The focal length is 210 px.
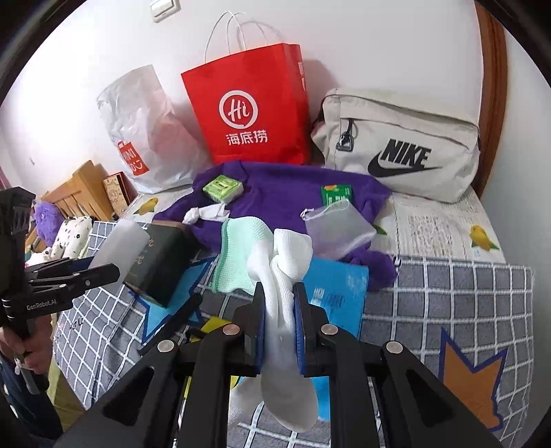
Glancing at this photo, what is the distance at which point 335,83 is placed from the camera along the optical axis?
0.383 meters

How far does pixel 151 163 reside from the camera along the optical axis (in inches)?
15.93

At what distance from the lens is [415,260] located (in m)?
0.243

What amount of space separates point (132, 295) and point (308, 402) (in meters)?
0.339

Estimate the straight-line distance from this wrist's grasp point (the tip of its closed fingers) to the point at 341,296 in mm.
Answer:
83

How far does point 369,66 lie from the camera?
33.0 centimetres

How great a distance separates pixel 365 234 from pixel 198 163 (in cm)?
42.2

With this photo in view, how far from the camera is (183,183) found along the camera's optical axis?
48.1 centimetres

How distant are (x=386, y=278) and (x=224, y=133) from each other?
413mm

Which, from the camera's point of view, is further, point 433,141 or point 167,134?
point 167,134

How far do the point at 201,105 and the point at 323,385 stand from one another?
506 millimetres

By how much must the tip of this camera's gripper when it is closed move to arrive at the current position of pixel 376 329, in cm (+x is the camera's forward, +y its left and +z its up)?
(7.7, -10.9, -7.2)

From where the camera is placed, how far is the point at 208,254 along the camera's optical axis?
32.4 centimetres

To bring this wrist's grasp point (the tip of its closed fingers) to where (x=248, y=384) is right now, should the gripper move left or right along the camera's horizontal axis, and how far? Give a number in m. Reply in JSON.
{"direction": "left", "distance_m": 0.018}

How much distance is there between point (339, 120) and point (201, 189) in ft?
0.996

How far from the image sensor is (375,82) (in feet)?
1.162

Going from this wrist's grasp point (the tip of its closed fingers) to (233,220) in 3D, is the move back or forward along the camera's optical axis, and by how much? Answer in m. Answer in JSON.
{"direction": "forward", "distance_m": 0.056}

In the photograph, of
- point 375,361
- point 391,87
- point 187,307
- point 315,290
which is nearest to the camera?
point 375,361

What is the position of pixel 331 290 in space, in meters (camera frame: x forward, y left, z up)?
(0.192, -0.049, -0.053)

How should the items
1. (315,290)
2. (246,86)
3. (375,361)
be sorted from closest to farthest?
(375,361), (315,290), (246,86)

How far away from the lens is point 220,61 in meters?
0.289

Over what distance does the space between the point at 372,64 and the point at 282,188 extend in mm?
361

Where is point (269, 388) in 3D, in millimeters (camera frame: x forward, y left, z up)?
(82, 5, -73)

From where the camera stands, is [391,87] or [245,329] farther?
[391,87]

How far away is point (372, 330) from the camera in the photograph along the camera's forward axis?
0.207m

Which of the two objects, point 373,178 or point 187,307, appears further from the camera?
point 373,178

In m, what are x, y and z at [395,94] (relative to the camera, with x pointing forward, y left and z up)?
(0.294, -0.219, 0.265)
